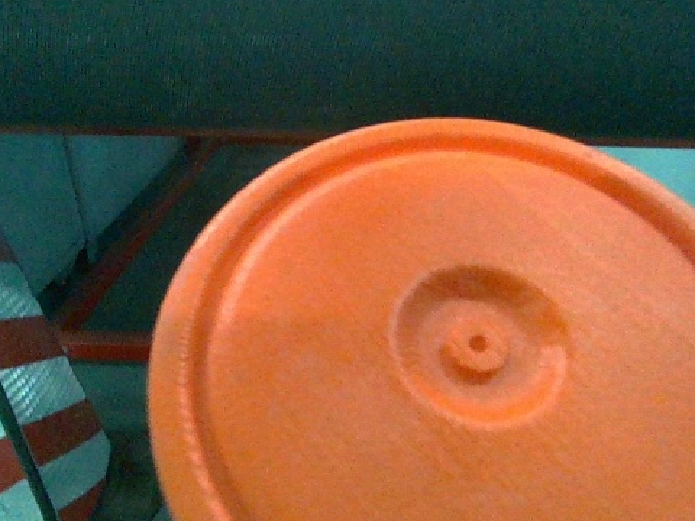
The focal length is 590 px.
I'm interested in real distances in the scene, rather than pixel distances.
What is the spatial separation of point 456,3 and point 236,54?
85 millimetres

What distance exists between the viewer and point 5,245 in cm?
68.4

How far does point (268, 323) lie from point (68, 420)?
0.797 m

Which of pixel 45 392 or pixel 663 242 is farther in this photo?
pixel 45 392

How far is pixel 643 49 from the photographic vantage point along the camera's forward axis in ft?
0.734

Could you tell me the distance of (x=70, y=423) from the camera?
754 millimetres

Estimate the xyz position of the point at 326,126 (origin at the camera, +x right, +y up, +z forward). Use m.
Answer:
(-0.009, 0.058, 0.258)

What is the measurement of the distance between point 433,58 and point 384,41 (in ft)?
0.065

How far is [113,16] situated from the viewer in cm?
22.2

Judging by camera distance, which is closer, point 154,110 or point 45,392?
point 154,110

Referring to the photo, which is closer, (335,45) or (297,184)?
(297,184)

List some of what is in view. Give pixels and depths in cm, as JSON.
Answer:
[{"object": "large round orange plastic disc", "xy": [475, 382], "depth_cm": 6.9}]

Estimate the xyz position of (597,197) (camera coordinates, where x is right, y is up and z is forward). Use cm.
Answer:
(2.9, 0.7, 6.7)

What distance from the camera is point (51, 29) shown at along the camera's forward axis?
226 mm

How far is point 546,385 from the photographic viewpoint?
0.069 m

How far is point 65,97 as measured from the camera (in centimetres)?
25.1

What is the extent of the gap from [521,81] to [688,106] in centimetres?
7.5

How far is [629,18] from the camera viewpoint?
216 millimetres
